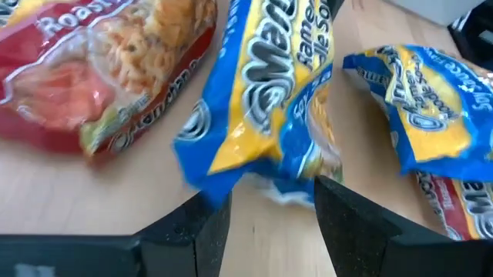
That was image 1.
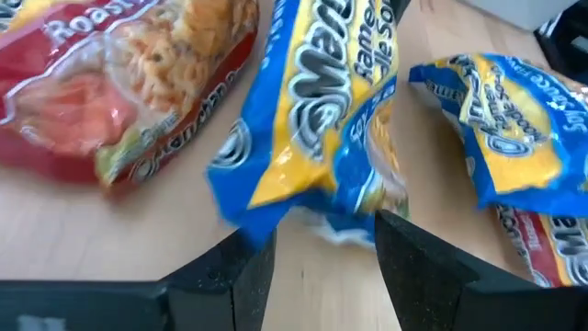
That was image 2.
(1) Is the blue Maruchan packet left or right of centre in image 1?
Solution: right
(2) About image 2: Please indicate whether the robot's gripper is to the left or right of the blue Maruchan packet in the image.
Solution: left
